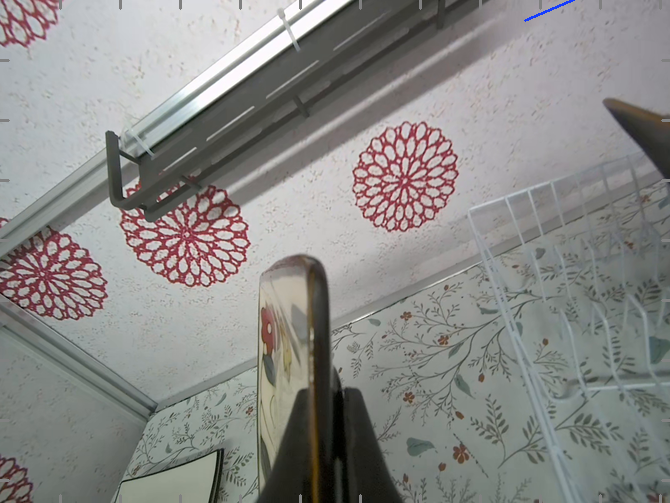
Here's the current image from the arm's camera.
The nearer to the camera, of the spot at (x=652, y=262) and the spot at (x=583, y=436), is the spot at (x=583, y=436).
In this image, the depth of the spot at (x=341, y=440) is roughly 2.9 inches.
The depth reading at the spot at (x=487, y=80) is 15.3 inches.
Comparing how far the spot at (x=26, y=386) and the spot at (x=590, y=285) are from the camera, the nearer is the spot at (x=590, y=285).
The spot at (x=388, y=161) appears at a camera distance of 17.3 inches.
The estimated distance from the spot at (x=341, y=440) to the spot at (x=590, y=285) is 17.0 inches.
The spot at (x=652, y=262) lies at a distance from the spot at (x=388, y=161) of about 13.6 inches.
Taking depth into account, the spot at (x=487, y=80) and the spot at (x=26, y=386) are 36.2 inches apart.
